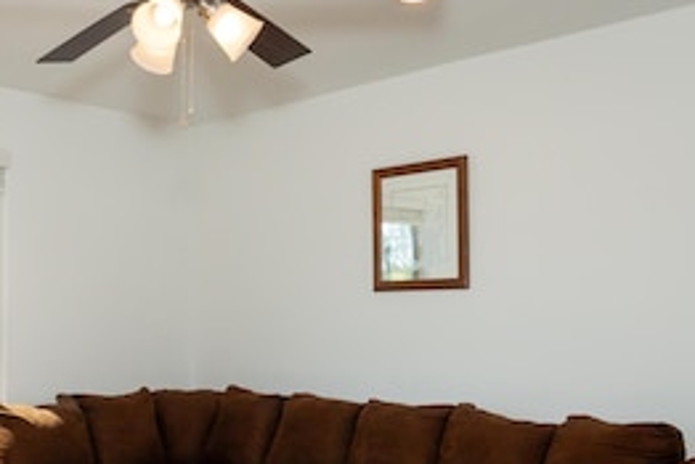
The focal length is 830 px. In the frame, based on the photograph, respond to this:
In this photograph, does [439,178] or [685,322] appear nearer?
[685,322]

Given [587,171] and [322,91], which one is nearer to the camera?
[587,171]

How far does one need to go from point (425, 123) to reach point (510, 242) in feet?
2.42

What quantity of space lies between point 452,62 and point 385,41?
49cm

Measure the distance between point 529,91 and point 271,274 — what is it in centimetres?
169

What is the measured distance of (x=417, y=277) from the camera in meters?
4.22

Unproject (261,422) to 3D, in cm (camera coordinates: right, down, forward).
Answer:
(-45, 99, 424)

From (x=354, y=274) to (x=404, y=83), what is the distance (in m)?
0.99

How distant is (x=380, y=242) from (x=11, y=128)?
2.01 m

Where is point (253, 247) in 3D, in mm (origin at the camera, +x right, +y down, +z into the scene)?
(-574, 98, 4913)

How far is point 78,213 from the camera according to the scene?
4.49 metres

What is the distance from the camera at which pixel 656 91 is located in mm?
3678

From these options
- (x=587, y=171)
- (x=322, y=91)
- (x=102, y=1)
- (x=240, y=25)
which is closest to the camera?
(x=240, y=25)

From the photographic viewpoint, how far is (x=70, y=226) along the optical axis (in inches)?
175

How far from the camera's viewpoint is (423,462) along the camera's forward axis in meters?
3.68

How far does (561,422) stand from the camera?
12.3 ft

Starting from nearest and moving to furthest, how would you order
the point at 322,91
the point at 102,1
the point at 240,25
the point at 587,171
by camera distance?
the point at 240,25 < the point at 102,1 < the point at 587,171 < the point at 322,91

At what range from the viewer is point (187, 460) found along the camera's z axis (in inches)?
172

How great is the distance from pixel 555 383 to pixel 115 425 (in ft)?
6.94

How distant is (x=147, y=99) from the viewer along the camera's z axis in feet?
15.1

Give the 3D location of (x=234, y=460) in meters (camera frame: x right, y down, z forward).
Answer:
(-0.59, 1.20, 4.23)

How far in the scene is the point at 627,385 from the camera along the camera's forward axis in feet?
12.0
